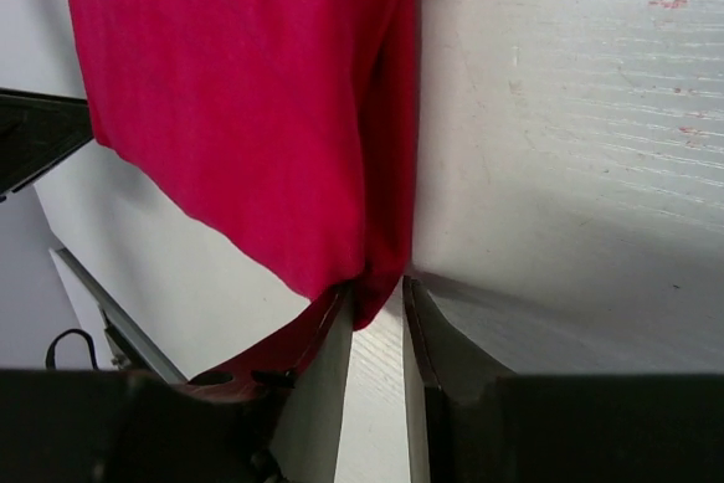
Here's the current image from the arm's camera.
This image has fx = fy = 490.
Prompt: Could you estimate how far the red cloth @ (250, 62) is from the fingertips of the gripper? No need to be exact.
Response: Approx. 8 cm.

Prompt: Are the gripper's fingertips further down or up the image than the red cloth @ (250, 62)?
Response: Down.

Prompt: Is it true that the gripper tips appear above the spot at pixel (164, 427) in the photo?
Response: Yes.

